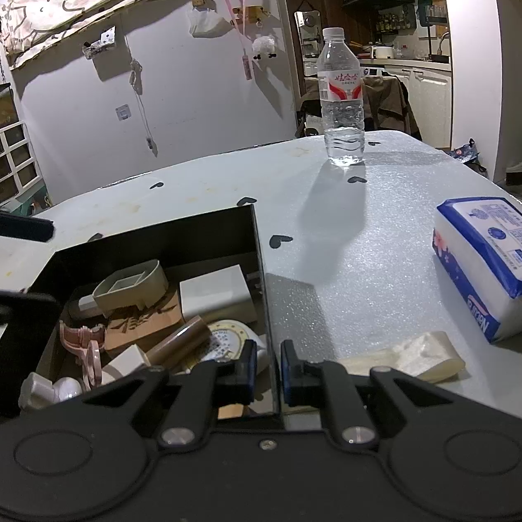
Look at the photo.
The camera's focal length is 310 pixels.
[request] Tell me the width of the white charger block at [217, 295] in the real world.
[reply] 5.0 cm.
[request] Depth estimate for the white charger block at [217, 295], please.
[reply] 21.9 cm.
